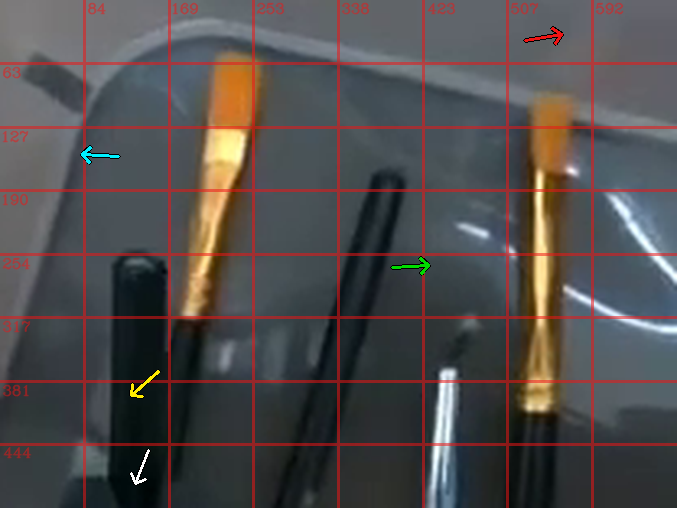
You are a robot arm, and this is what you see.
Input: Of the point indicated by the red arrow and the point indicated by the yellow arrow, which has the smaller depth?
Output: point indicated by the yellow arrow
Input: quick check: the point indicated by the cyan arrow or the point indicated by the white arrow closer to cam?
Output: point indicated by the white arrow
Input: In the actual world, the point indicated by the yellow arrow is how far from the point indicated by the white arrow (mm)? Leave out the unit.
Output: 9
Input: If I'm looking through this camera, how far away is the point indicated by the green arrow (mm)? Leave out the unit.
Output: 176
